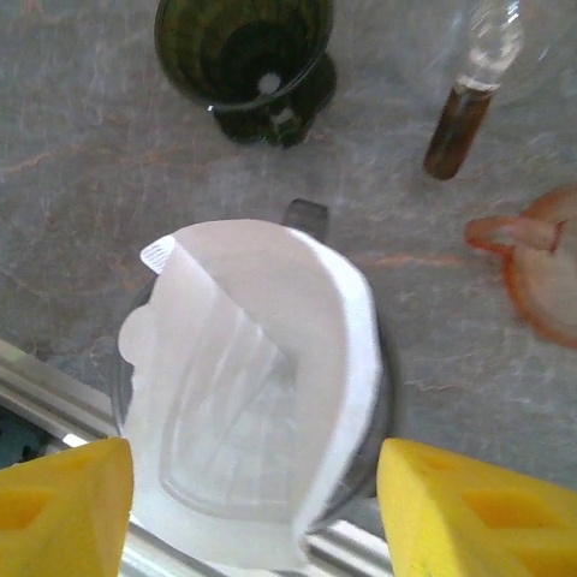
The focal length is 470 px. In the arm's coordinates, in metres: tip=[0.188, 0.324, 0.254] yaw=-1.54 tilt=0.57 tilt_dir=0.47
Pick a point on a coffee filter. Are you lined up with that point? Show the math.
Coffee filter: at (262, 398)
Spot straight below the gripper: (348, 355)
Gap right in the picture ≈ -0.029 m
Gap up in the picture ≈ -0.009 m
Picture right, in the arm's axes = (cos(yaw), sin(yaw)) = (cos(-1.54), sin(-1.54)) = (0.031, -1.000)
Picture up, in the arm's axes = (-sin(yaw), cos(yaw)) = (1.000, 0.031)
Move = gap right · picture right + gap up · picture up = -0.029 · (0.031, -1.000) + (-0.009) · (1.000, 0.031) = (-0.010, 0.029) m
Target = tip + move = (0.188, 0.324) + (-0.010, 0.029) = (0.178, 0.353) m
Length of the move = √((-0.010)² + 0.029²) = 0.031 m
Lined up (within 0.02 m)? 0.031 ≥ 0.02, so no
